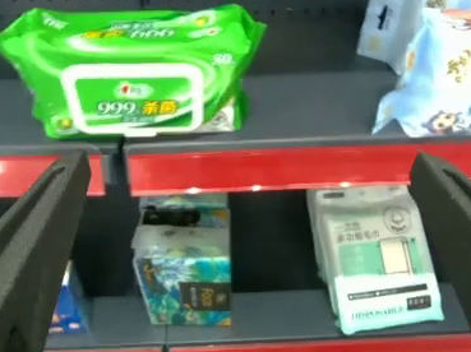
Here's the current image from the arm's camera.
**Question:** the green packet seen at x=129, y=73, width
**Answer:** 110 mm.

